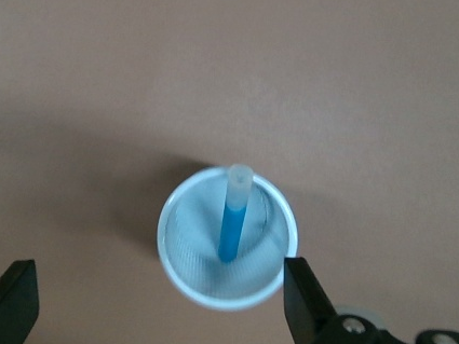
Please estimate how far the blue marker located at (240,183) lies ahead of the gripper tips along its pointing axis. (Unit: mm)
86 millimeters
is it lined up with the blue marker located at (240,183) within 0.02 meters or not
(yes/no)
No
